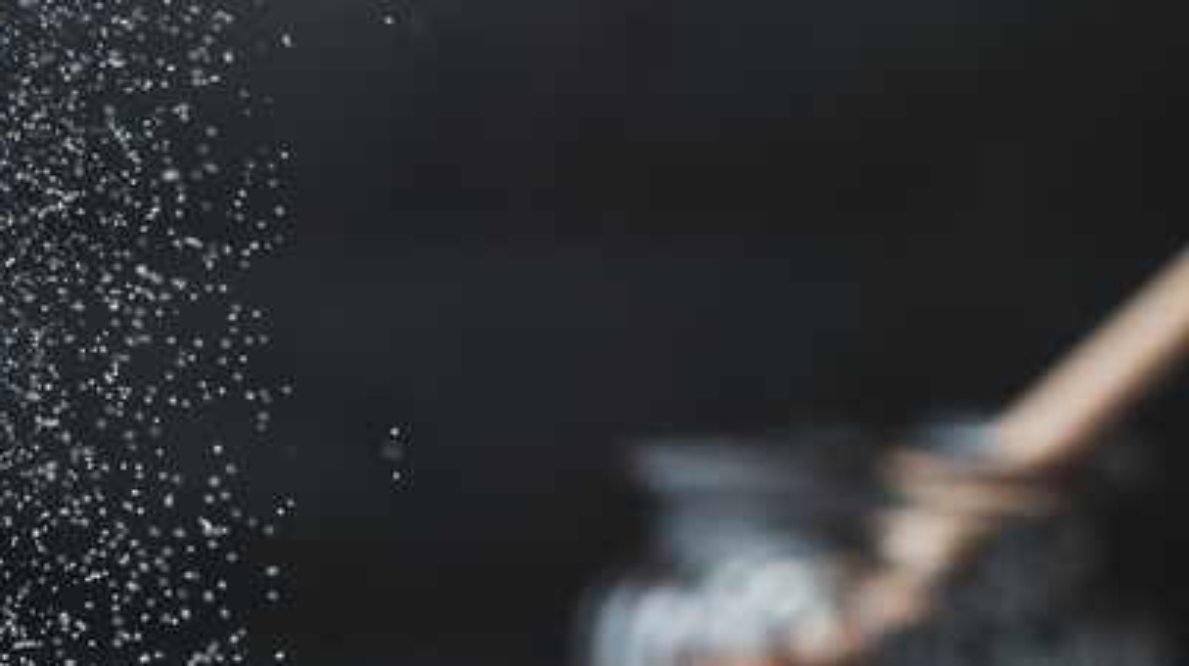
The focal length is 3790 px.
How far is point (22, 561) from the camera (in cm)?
44.5
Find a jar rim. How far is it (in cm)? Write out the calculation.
Location: (861, 467)
Endpoints: (626, 467), (1131, 473)
Span in pixels = sqrt((1131 - 626)^2 + (473 - 467)^2) = 505 px
Actual span: about 7.9 cm
Depth = focal length * actual span / span in pixels = 3790 * 7.9 / 505 = 59.3 cm
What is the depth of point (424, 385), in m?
0.778
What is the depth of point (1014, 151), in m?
0.768
